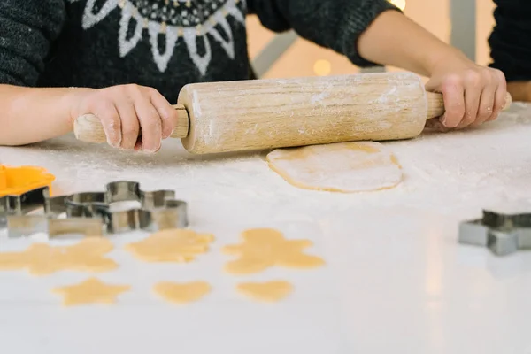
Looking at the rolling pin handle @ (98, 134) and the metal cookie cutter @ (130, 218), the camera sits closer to the metal cookie cutter.
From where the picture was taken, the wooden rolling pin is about 1.026 m away.
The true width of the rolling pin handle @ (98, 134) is 0.026 m.
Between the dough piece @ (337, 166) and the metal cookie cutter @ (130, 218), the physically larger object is the dough piece.
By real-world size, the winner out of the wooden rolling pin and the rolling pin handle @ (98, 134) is the wooden rolling pin.
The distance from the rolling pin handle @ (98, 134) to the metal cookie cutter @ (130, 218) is 0.185 m.
